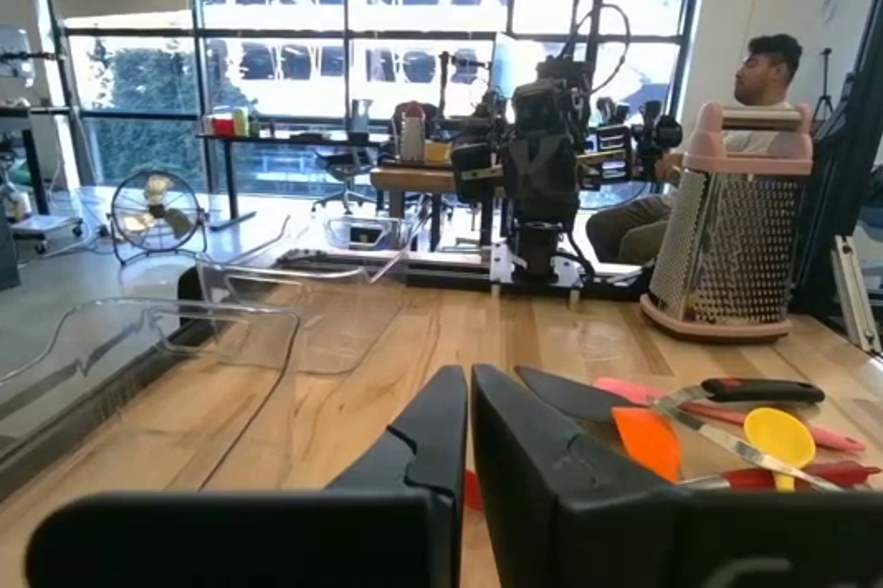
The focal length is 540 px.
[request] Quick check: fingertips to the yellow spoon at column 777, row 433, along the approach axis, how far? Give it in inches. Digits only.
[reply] 9.1
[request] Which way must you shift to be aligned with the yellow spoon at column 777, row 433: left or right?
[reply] right
